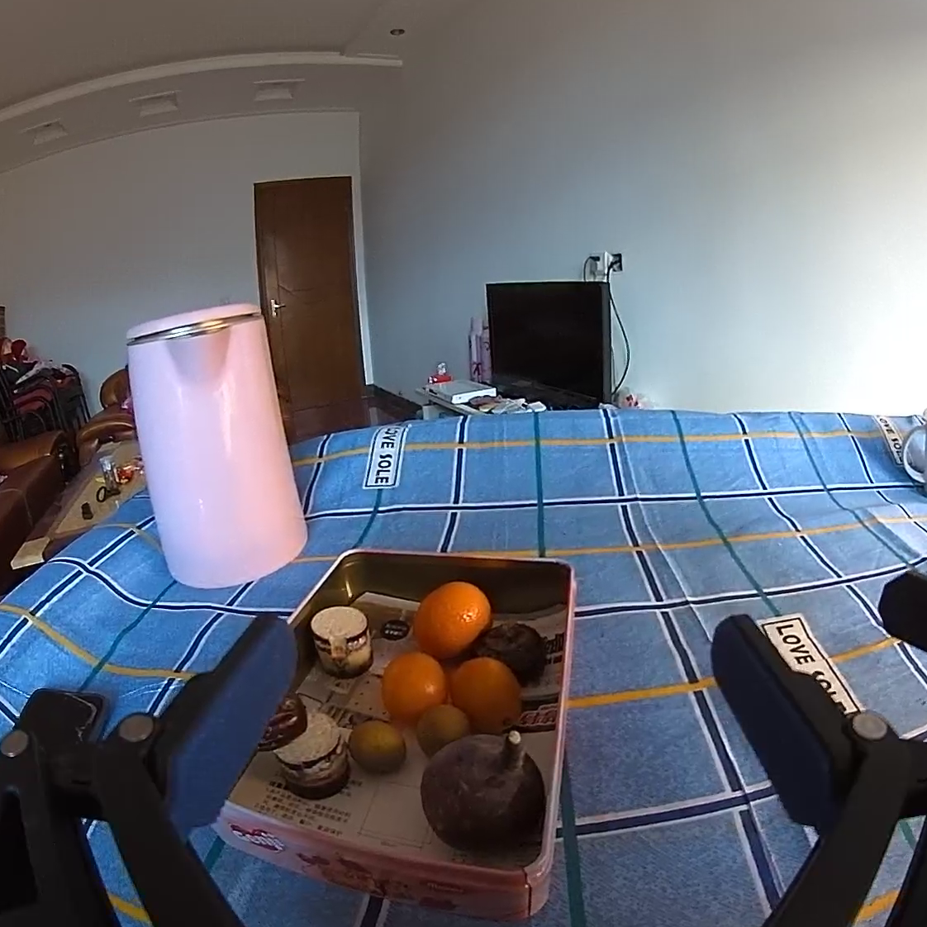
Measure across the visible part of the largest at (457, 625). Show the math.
Physical size ≈ 3.9 cm
Edges: (422, 599), (479, 641)
Size in pixels = √((479 - 422)² + (641 - 599)²) = 71 px
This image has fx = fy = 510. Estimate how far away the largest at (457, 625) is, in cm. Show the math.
Distance from the camera = focal length × physical size / size in pixels = 510 × 3.9 / 71 = 28.0 cm
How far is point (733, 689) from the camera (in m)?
0.091
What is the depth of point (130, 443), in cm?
233.5
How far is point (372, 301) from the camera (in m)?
4.144
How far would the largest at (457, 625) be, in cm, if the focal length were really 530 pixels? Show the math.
Distance from the camera = focal length × physical size / size in pixels = 530 × 3.9 / 71 = 29.1 cm
